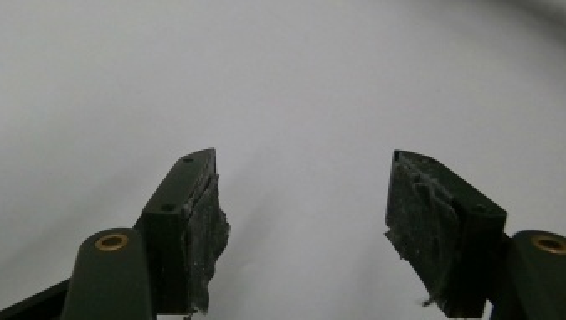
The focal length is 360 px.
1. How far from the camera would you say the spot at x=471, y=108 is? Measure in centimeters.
That's 23.4 cm.
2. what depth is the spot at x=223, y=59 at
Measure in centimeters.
Roughly 20.0 cm.
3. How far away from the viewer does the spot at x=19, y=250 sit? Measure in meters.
I'd estimate 0.124 m.
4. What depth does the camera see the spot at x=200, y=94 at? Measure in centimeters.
Depth: 18.2 cm.
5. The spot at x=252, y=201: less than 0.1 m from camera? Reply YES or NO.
NO.
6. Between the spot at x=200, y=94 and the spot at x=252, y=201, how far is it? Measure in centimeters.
Roughly 6.3 cm.
